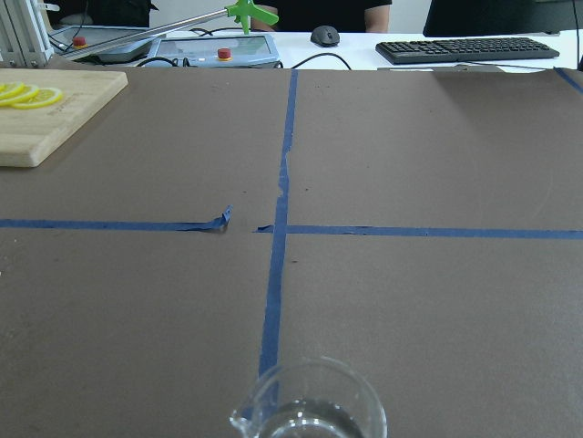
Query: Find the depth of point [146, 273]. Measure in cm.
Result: 28.9 centimeters
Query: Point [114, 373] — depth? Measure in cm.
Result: 22.7 centimeters
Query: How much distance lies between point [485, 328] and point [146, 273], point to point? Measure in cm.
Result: 22.2 centimeters
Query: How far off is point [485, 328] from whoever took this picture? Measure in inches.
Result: 10.0 inches
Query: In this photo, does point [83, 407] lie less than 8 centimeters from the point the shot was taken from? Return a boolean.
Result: false
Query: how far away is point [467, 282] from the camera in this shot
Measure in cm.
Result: 28.6 centimeters
